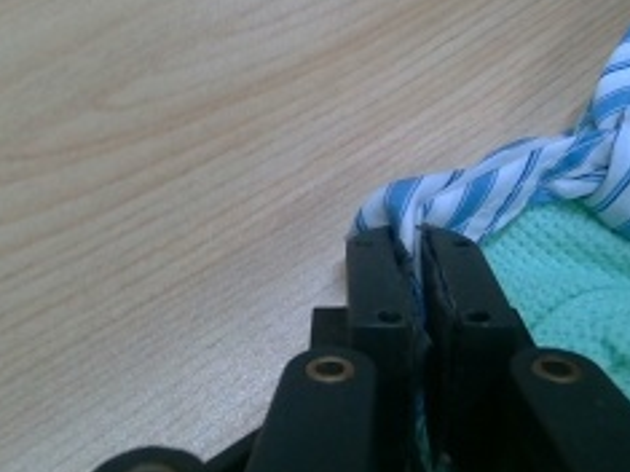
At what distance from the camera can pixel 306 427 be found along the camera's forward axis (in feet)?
0.200

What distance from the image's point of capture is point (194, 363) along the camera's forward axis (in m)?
0.116

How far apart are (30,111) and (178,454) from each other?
0.343 ft

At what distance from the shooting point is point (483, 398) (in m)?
0.073

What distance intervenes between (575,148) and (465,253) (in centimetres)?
3.5

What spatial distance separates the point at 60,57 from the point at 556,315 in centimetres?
12.5

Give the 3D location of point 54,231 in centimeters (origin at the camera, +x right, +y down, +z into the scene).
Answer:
(-5.5, -0.1, 12.6)

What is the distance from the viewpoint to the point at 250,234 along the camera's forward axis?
12.6cm

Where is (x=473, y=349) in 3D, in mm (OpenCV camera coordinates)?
(20, 14, 72)

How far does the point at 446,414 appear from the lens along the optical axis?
75 millimetres

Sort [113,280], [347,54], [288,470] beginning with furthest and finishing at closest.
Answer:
[347,54], [113,280], [288,470]

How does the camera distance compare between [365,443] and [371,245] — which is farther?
[371,245]

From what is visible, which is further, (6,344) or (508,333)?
(6,344)

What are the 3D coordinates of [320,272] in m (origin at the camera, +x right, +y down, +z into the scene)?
(0.001, 0.008, 0.124)

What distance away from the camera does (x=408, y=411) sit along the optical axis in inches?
3.04

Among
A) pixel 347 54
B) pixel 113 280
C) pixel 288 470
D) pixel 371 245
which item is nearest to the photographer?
pixel 288 470

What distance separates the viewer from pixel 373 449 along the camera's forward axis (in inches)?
2.38

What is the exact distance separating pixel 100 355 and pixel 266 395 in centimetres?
3.4

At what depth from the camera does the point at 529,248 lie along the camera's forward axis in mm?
103

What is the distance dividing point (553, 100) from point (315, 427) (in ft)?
0.375

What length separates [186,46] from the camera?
5.72 inches

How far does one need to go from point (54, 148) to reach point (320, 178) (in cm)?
6.0

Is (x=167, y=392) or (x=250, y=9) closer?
(x=167, y=392)
